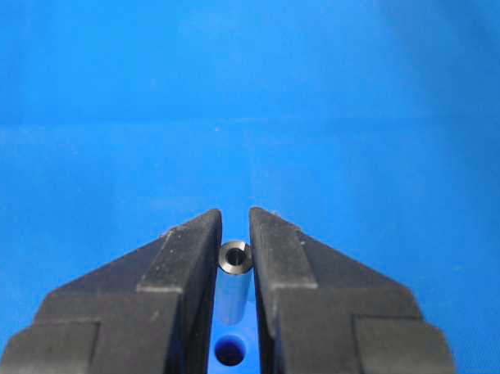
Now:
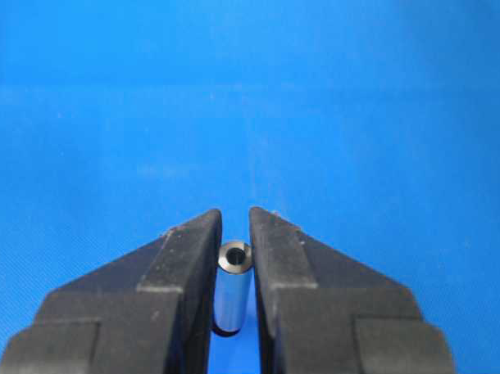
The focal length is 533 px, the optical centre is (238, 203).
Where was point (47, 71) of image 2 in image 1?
[61, 106]
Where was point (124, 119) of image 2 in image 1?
[133, 152]
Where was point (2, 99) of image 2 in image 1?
[21, 134]
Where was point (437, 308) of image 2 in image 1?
hidden
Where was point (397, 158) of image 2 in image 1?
[389, 187]
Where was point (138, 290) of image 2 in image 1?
on the gripper
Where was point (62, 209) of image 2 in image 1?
[77, 240]
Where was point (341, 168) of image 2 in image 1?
[335, 197]
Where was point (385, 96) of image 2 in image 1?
[379, 126]
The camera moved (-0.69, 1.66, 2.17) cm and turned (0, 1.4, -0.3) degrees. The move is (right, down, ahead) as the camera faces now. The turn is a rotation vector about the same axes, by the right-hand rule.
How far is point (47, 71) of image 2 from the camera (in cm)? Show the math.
Match in image 1: (61, 106)
Lens distortion: small
With the camera's turn undone = (61, 106) rotated by (0, -1.4, 0.3) degrees = (47, 104)
Shift in y = 104 - 71 = 33 px
Pixels from centre = 104 - 203 = -99 px
Depth = (focal length × move down - pixels from centre × move ahead) / shift = (533 × 1.66 - (-99) × 2.17) / 33 = (884.78 - (-214.83)) / 33 = 1099.61 / 33 = 33.3 cm
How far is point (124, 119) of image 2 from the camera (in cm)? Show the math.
Match in image 1: (133, 152)
Lens distortion: small
With the camera's turn undone = (133, 152) rotated by (0, -1.4, 0.3) degrees = (120, 151)
Shift in y = 151 - 119 = 32 px
Pixels from centre = 151 - 203 = -52 px
Depth = (focal length × move down - pixels from centre × move ahead) / shift = (533 × 1.66 - (-52) × 2.17) / 32 = (884.78 - (-112.84)) / 32 = 997.62 / 32 = 31.2 cm
